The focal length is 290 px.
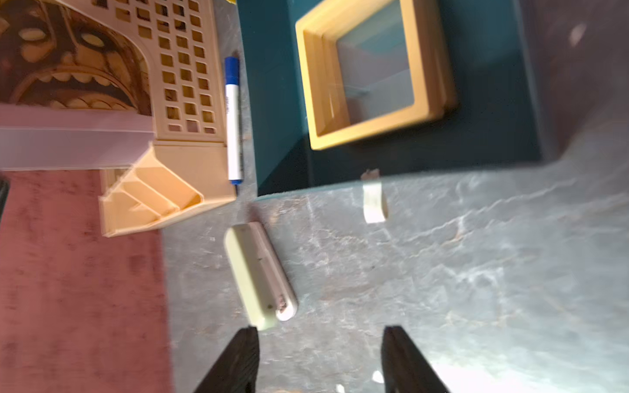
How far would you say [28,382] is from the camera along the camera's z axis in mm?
501

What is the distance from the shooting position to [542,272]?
0.155m

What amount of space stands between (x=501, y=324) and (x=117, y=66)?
1.335ft

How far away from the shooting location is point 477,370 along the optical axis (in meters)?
0.183

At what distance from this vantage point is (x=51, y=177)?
54.7 centimetres

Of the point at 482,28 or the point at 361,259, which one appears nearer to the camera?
the point at 482,28

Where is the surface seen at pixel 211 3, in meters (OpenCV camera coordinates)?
(-0.142, -0.249, 0.391)

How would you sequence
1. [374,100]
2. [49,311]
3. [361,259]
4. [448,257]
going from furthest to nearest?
[49,311]
[361,259]
[374,100]
[448,257]

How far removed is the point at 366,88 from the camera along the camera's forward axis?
8.78 inches

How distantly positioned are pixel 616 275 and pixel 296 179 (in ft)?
0.672

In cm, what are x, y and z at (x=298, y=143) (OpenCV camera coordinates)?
(-1.5, -4.6, 26.6)

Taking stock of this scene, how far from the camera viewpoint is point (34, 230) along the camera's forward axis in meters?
0.523

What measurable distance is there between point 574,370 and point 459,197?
0.095m

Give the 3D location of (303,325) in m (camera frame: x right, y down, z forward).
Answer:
(-0.011, 0.119, 0.299)

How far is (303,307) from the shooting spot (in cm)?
29.7

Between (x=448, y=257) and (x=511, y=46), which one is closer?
(x=511, y=46)

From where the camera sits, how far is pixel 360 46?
224 mm

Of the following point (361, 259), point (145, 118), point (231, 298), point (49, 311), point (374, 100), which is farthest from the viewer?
point (49, 311)

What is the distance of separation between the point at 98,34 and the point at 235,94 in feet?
0.502

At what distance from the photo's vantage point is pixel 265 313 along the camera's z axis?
10.94 inches

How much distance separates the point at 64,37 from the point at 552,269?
442mm

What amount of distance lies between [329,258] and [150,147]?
0.220m

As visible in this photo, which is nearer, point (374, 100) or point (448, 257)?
point (448, 257)
